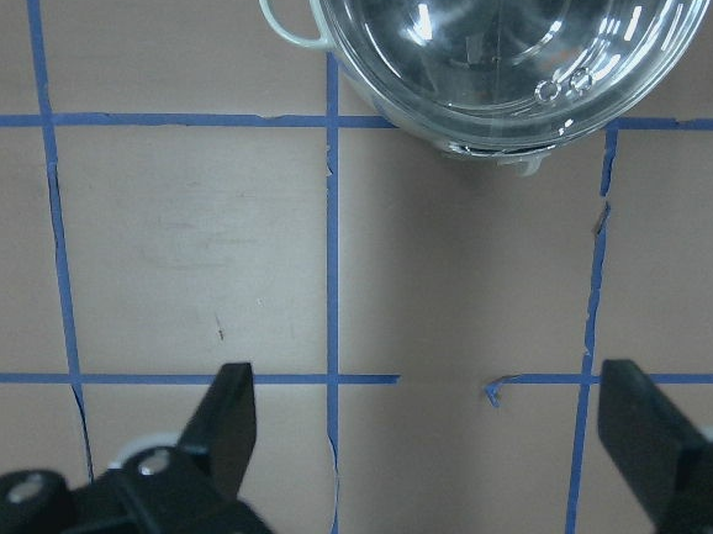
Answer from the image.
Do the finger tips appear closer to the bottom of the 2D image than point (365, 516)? No.
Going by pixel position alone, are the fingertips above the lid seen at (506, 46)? No.
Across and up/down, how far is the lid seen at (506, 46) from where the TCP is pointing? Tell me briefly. Roughly 7.4 centimeters to the right and 12.2 centimeters up.
